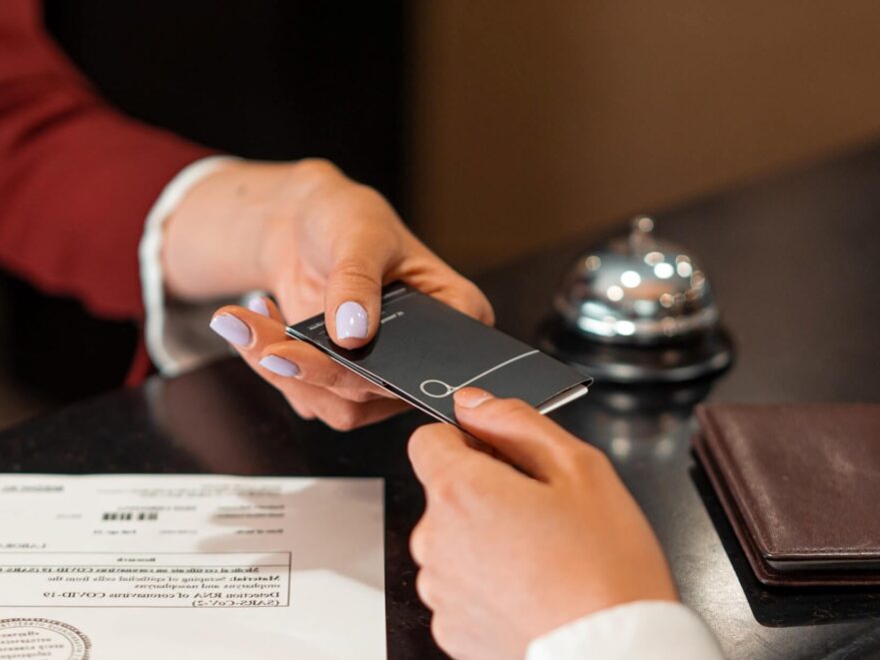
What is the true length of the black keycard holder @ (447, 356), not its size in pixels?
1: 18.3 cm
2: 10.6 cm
2

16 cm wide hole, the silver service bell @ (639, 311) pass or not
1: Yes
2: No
1

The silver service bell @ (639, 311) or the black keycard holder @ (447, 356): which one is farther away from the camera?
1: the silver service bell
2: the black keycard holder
1

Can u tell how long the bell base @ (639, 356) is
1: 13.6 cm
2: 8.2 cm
2

